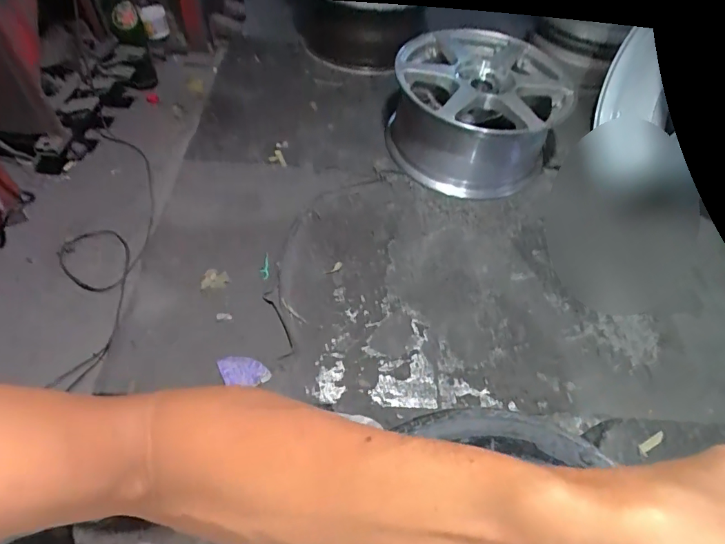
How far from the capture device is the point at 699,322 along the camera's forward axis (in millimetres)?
1047

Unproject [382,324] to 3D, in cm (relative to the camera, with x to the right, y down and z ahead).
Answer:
(4.1, 10.7, 87.9)

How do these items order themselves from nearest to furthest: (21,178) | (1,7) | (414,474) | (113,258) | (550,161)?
(414,474), (1,7), (113,258), (21,178), (550,161)

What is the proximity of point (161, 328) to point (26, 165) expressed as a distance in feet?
1.730

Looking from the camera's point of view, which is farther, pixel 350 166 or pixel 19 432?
pixel 350 166

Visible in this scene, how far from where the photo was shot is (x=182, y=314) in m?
0.857

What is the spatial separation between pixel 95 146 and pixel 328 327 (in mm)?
789

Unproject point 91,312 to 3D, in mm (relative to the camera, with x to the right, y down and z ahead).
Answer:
(-537, 80, 858)

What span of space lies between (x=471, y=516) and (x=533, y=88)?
115.5cm

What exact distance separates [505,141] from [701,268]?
564 mm

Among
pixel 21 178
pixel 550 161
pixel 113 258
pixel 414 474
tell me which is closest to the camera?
pixel 414 474

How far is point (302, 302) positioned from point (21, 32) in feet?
2.230

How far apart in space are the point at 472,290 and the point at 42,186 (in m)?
1.020

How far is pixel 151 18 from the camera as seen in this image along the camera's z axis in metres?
1.251

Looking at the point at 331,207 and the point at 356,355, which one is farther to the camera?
the point at 331,207

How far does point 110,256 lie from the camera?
2.967ft

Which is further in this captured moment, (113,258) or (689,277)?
(689,277)

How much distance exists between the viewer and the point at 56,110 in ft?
2.986

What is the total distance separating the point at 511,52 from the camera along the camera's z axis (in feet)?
4.038

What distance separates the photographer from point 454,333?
88.6 cm

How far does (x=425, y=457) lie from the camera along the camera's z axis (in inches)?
7.51

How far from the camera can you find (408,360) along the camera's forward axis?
2.738 ft

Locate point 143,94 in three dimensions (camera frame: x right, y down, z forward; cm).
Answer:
(-61.2, -49.5, 120.7)
